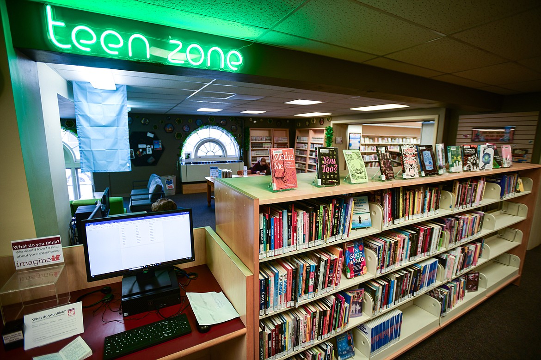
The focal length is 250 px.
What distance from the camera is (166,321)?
1.39 meters

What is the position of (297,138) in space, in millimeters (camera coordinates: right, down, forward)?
(1072, -1649, 9789)

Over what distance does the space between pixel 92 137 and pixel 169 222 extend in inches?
74.4

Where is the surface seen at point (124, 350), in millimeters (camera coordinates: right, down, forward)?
(-709, 825, 1197)

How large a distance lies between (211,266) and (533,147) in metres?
5.23

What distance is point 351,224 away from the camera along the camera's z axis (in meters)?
1.85

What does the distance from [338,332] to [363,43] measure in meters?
2.24

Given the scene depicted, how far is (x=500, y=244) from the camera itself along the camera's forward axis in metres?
3.37

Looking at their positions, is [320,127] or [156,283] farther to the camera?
[320,127]

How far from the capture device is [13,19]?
1348 mm

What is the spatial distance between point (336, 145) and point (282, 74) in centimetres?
612

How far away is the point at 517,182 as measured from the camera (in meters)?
3.20

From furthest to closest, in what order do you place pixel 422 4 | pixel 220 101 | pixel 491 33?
pixel 220 101 > pixel 491 33 > pixel 422 4

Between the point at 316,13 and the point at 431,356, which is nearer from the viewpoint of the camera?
the point at 316,13

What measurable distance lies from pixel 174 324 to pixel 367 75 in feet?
9.19

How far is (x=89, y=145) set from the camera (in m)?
2.72

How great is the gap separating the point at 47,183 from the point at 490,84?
16.7ft

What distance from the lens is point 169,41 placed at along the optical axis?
1.70 m

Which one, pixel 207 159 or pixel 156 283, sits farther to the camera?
pixel 207 159

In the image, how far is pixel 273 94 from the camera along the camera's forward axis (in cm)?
406

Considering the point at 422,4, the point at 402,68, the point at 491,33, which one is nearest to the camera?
the point at 422,4

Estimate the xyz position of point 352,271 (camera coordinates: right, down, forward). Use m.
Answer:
(0.62, 0.69, 1.87)

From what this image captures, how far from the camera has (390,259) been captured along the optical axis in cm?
204
